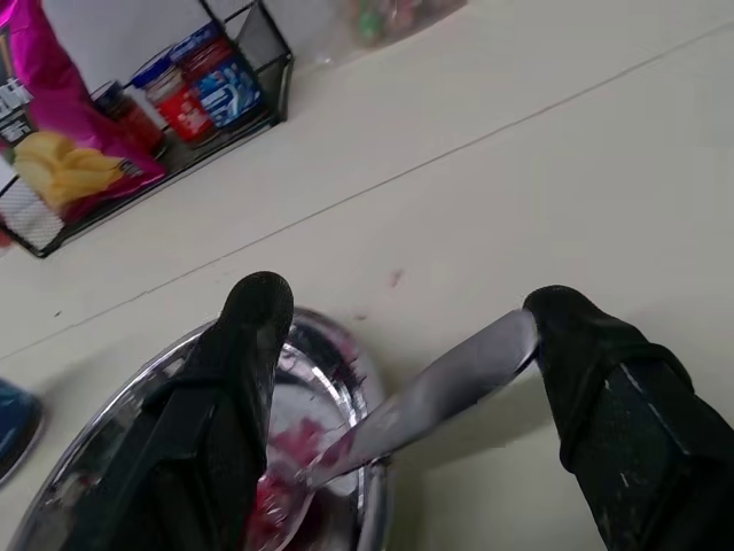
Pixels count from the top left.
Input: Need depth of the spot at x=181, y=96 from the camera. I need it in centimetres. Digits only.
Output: 42.0
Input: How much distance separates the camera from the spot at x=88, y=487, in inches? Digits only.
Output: 6.7
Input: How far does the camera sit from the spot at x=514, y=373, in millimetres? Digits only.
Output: 84
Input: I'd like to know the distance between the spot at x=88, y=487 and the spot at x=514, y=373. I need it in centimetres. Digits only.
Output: 17.1
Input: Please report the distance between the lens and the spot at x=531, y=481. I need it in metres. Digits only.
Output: 0.108
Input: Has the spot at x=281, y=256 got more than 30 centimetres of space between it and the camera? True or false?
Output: False
